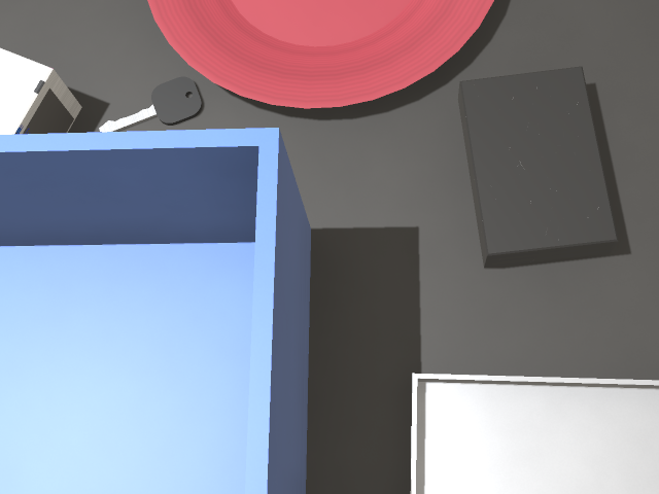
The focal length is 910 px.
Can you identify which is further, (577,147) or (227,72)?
(227,72)

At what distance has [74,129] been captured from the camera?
49.9 cm

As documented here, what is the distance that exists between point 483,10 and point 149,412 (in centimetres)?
26.9

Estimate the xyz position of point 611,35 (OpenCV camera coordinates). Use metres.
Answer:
(0.152, -0.114, 0.489)

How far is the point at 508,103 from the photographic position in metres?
0.459

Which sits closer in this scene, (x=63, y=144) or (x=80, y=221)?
(x=63, y=144)

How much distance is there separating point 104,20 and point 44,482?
0.842 feet

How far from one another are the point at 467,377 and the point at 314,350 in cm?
7.6

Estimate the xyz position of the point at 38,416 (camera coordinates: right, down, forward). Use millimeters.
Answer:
(-143, 83, 447)

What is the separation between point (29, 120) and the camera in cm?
45.9

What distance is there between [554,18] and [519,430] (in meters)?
0.225

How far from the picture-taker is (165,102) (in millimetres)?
496

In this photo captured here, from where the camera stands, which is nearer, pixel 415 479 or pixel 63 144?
pixel 63 144

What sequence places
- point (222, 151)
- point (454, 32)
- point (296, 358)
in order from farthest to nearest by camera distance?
point (454, 32)
point (296, 358)
point (222, 151)

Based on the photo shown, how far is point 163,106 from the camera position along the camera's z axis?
19.51 inches

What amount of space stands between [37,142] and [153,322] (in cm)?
12.7

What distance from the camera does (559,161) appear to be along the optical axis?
1.465 feet

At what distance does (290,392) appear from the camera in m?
0.379

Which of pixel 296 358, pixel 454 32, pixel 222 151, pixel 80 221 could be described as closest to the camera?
pixel 222 151

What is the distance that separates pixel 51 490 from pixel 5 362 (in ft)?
0.227

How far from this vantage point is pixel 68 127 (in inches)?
19.55

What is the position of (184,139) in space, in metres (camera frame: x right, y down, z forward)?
(-0.057, -0.042, 0.357)

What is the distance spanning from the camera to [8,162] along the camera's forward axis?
372mm
